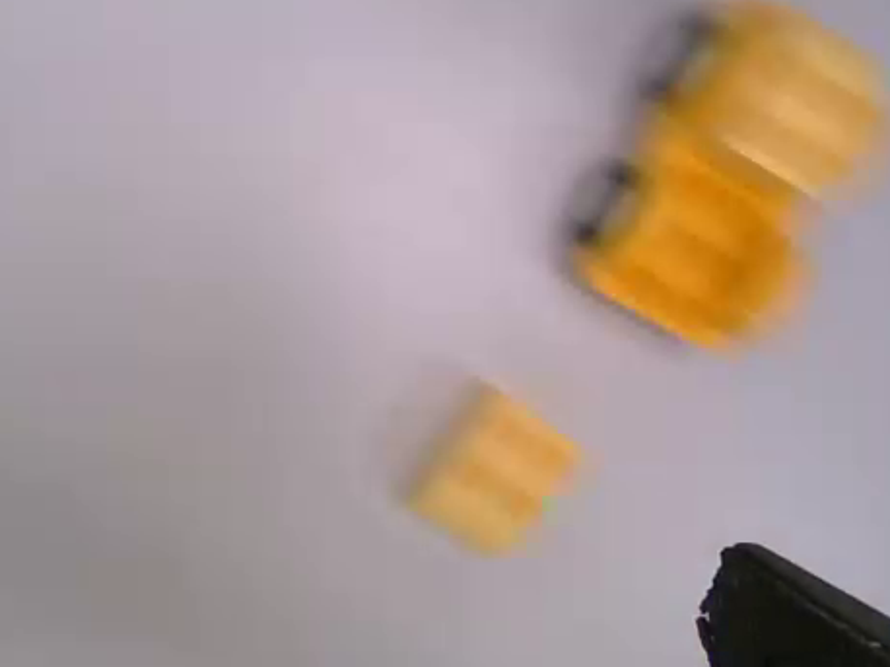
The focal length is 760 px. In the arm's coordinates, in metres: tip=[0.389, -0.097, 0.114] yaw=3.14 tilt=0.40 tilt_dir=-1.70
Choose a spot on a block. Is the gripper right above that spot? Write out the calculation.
Block: at (496, 469)
Going straight down, the gripper lands at: (320, 400)
Error right in the image ≈ 0.053 m
Error up in the image ≈ -0.020 m
Image right, in the arm's axes = (cos(yaw), sin(yaw)) = (cos(3.14), sin(3.14)) = (-1.000, 0.002)
Image up, in the arm's axes = (-sin(yaw), cos(yaw)) = (-0.002, -1.000)
Move = error right × image right + error up × image up = 0.053 × (-1.000, 0.002) + (-0.020) × (-0.002, -1.000) = (-0.053, 0.020) m
Target = tip + move = (0.389, -0.097) + (-0.053, 0.020) = (0.336, -0.077) m
Length of the move = √((-0.053)² + 0.020²) = 0.057 m
Lined up (within 0.02 m)? 0.057 ≥ 0.02, so no
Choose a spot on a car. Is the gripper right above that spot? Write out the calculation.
Car: at (743, 174)
Going straight down, the gripper lands at: (320, 400)
Error right in the image ≈ 0.121 m
Error up in the image ≈ 0.067 m
Image right, in the arm's axes = (cos(yaw), sin(yaw)) = (cos(3.14), sin(3.14)) = (-1.000, 0.002)
Image up, in the arm's axes = (-sin(yaw), cos(yaw)) = (-0.002, -1.000)
Move = error right × image right + error up × image up = 0.121 × (-1.000, 0.002) + 0.067 × (-0.002, -1.000) = (-0.121, -0.067) m
Target = tip + move = (0.389, -0.097) + (-0.121, -0.067) = (0.268, -0.164) m
Length of the move = √((-0.121)² + (-0.067)²) = 0.138 m
Lined up (within 0.02 m)? 0.138 ≥ 0.02, so no
